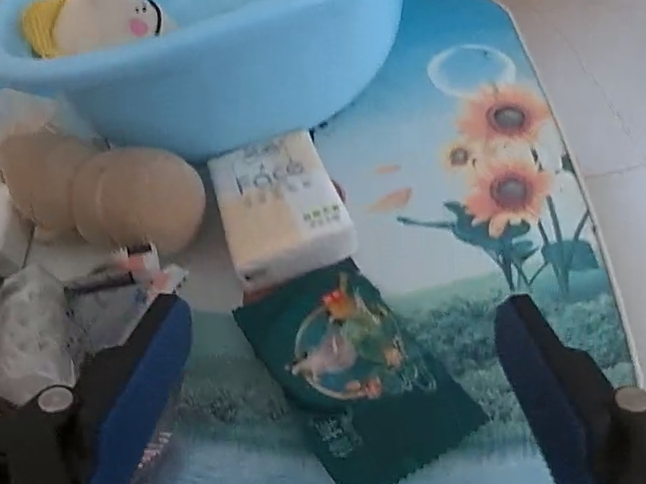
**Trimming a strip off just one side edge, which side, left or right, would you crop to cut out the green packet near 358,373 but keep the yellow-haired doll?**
right

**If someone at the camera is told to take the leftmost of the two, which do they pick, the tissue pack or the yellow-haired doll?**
the yellow-haired doll

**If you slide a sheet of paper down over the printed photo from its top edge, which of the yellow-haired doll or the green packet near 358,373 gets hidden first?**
the yellow-haired doll

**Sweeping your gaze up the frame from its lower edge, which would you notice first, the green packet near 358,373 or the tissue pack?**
the green packet

